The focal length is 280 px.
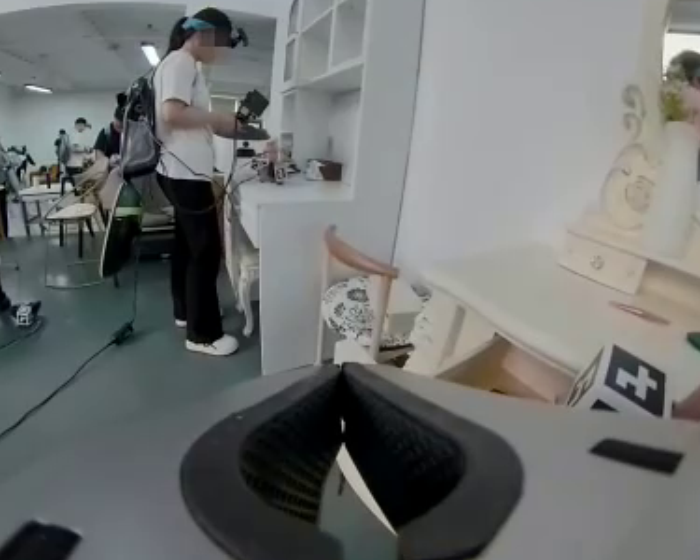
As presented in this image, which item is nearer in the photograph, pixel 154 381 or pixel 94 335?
pixel 154 381

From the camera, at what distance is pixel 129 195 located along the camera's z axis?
884mm

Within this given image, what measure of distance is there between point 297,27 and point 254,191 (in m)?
1.054

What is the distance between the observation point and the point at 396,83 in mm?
869

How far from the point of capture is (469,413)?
7.8 cm

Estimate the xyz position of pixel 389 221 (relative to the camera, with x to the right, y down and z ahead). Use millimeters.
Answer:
(163, -240, 1133)

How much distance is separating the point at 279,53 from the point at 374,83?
197.0 centimetres

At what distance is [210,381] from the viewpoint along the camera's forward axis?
43.02 inches

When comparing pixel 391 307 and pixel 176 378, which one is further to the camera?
pixel 176 378

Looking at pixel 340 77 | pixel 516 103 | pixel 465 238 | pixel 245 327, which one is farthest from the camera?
pixel 245 327

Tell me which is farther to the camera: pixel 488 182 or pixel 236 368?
pixel 236 368

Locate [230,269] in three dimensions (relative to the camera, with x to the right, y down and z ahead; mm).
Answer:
(-733, -51, 1651)

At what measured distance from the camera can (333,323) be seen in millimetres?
887

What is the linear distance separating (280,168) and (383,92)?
1.677 ft

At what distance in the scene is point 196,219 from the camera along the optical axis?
101.3 centimetres

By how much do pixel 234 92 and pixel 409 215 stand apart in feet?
11.144

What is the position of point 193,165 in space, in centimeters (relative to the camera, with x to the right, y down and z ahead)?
(-60.4, -42.6, 92.9)

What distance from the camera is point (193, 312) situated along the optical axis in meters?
1.157

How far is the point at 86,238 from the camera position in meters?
2.193

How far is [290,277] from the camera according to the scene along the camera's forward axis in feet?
3.281

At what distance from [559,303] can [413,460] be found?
1.399ft

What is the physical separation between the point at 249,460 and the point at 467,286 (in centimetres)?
40.7

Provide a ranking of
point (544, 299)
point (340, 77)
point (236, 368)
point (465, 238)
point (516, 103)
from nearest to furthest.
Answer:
point (544, 299) < point (516, 103) < point (465, 238) < point (340, 77) < point (236, 368)
